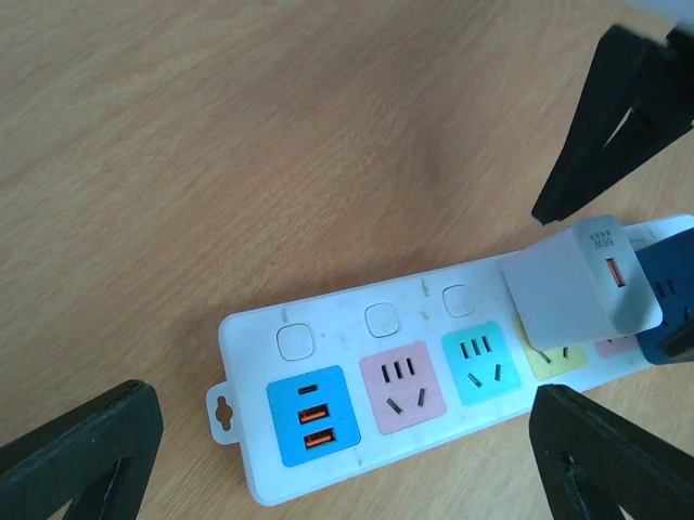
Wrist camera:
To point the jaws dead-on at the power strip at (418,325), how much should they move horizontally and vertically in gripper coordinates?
Shift 33 mm right and 45 mm down.
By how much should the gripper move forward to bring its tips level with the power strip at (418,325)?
Around 96 mm forward.
